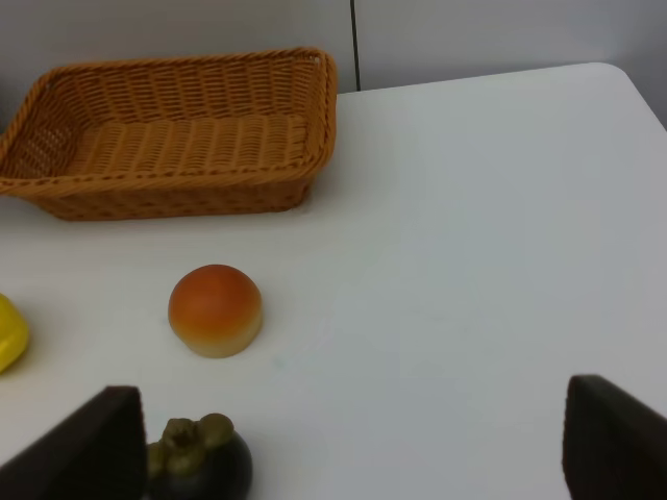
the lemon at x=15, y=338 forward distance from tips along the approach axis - 29.6 cm
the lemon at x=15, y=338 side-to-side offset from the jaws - left by 22.9 cm
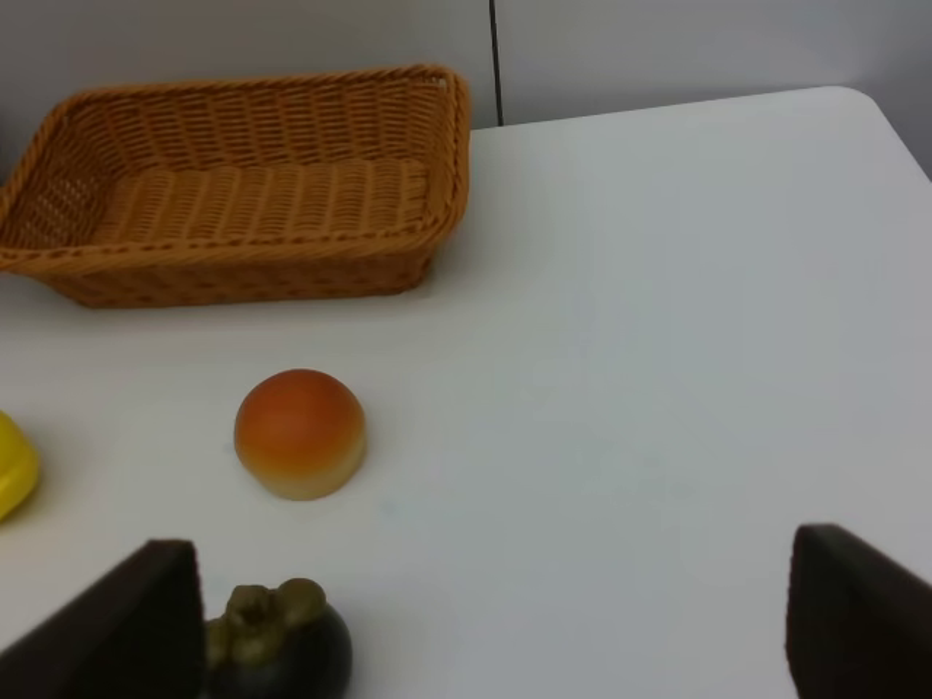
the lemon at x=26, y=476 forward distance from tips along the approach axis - 29.8 cm
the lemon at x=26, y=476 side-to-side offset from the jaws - left by 22.8 cm
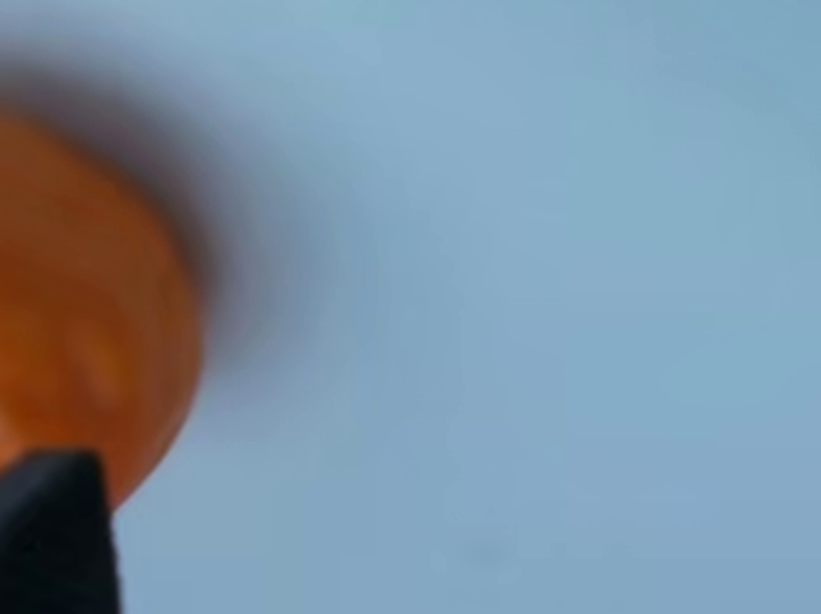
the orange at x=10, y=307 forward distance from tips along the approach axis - 7.6 cm
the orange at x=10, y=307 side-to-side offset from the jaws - left by 8.1 cm
